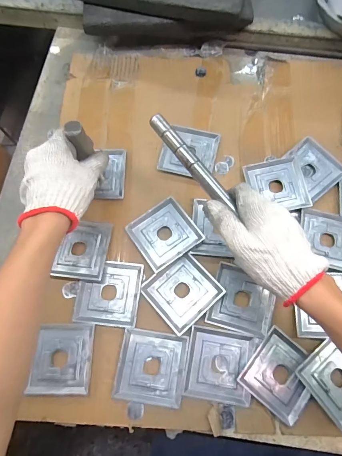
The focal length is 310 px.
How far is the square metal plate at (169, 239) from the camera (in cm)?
47.6
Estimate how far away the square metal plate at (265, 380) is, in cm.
41.7
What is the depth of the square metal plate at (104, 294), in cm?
45.4
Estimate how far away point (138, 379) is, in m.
0.42
